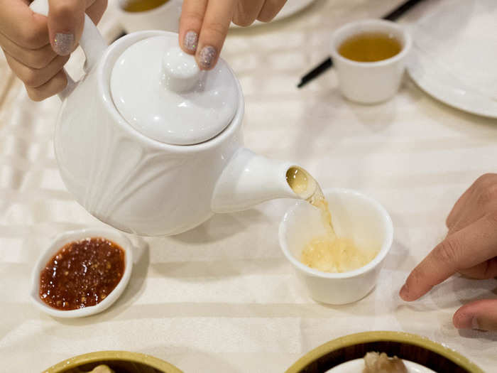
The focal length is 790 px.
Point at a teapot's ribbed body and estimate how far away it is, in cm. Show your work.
Position in the image: (135, 160)
Opposite edges: (62, 106), (210, 216)
Size in the image = sqrt((210 - 62)^2 + (216 - 106)^2) = 184 px
Actual size: about 11.1 cm
Distance = focal length * actual size / size in the image = 790 * 11.1 / 184 = 47.7 cm
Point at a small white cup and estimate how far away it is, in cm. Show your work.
Position in the image: (347, 225)
Opposite edges: (321, 302), (354, 191)
Size in the image = sqrt((354 - 321)^2 + (302 - 191)^2) = 116 px
Actual size: about 8.0 cm
Distance = focal length * actual size / size in the image = 790 * 8.0 / 116 = 54.5 cm
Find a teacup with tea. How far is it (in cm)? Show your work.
Position in the image: (370, 59)
Opposite edges: (361, 102), (378, 20)
Size in the image = sqrt((378 - 361)^2 + (102 - 20)^2) = 84 px
Actual size: about 7.2 cm
Distance = focal length * actual size / size in the image = 790 * 7.2 / 84 = 67.7 cm
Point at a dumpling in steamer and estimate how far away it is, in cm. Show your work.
Position in the image: (383, 364)
Opposite edges: (364, 361), (407, 369)
Size in the image = sqrt((407 - 364)^2 + (369 - 361)^2) = 44 px
Actual size: about 2.4 cm
Distance = focal length * actual size / size in the image = 790 * 2.4 / 44 = 43.1 cm
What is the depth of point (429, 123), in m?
0.653
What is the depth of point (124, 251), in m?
0.571
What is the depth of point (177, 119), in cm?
45.4
